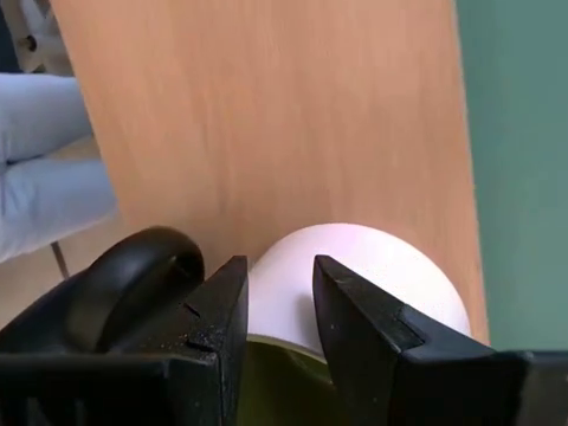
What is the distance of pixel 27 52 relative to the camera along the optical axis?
50.29 inches

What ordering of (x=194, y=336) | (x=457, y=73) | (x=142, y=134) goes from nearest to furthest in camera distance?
1. (x=194, y=336)
2. (x=457, y=73)
3. (x=142, y=134)

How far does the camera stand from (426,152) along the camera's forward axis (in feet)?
0.518

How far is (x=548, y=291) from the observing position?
302mm

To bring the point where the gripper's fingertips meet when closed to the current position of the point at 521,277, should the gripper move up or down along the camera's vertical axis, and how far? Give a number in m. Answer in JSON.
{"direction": "down", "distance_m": 0.030}

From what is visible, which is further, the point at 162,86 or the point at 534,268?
the point at 534,268

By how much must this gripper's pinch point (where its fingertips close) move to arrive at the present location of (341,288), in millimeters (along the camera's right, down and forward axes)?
(11, -2, -26)

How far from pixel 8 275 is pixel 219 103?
2765mm

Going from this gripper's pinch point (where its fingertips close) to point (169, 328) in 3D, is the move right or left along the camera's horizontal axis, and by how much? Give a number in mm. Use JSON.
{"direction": "left", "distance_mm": 21}

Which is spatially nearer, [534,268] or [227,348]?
[227,348]

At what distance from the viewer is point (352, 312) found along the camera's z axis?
7.6cm

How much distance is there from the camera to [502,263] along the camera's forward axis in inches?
12.11

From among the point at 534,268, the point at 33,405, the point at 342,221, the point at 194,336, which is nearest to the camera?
the point at 33,405

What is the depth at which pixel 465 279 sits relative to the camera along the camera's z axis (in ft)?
0.559

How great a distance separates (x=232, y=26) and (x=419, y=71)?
82mm

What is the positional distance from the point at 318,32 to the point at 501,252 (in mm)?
235

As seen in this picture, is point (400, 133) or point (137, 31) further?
point (137, 31)

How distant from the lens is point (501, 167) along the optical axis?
0.936ft

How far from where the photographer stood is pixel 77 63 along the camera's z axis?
0.685 feet

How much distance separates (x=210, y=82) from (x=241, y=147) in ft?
0.113

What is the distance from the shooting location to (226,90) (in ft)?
0.591

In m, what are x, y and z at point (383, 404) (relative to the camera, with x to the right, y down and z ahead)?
(0.016, 0.032, 0.065)

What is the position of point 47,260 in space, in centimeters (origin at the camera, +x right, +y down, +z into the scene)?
(-133.7, 27.1, 206.3)

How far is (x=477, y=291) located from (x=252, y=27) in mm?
149

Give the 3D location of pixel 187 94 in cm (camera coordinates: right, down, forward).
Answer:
(-4.8, -5.9, 18.9)

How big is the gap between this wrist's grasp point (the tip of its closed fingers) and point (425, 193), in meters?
0.082
